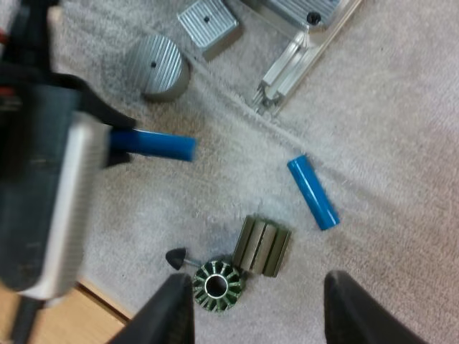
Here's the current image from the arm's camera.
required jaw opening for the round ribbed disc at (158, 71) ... 2 inches
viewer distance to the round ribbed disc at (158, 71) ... 15 inches
